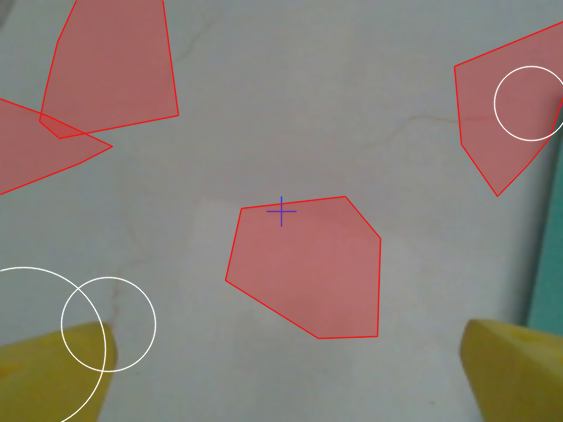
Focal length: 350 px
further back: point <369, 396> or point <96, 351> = Point <369, 396>
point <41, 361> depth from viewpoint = 7.0 cm
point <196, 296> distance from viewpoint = 26.1 cm
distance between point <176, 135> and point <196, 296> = 13.8 cm
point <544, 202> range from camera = 26.7 cm
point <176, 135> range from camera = 29.9 cm
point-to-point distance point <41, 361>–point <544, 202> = 32.4 cm
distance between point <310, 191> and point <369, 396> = 15.5 cm
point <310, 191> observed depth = 27.9 cm
